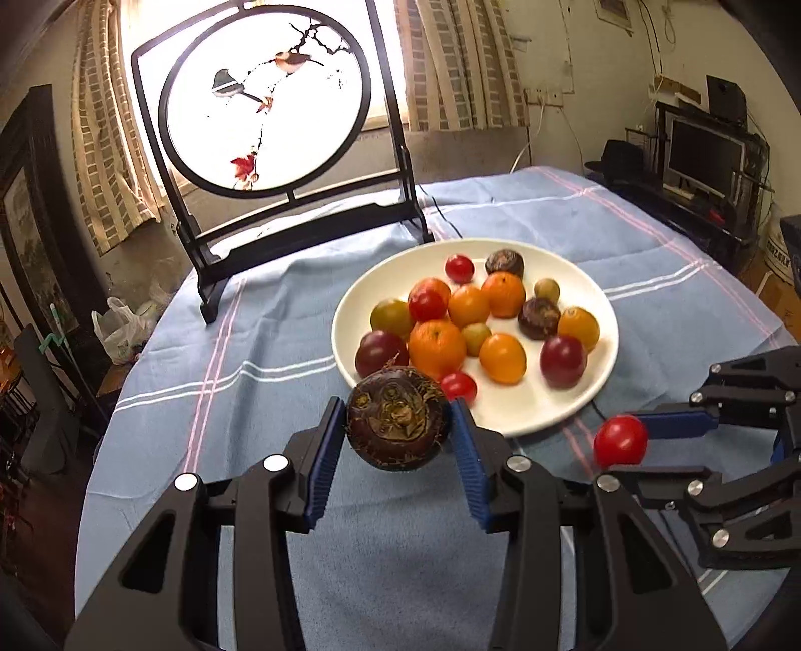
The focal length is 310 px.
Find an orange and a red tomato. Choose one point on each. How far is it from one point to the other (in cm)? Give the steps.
Orange: pixel (501, 355), depth ≈ 21.2 cm
Red tomato: pixel (621, 439), depth ≈ 10.3 cm
Difference in the image plane ≈ 3.8 cm
Depth difference = 21.2 - 10.3 = 10.9 cm
Total distance = √(difference in the image plane² + depth difference²) = √(3.8² + 10.9²) = 11.5 cm
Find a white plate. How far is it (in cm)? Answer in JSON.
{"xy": [524, 407], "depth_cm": 20.5}
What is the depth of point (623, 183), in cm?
88.9
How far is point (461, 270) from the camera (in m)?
0.319
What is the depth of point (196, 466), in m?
0.209
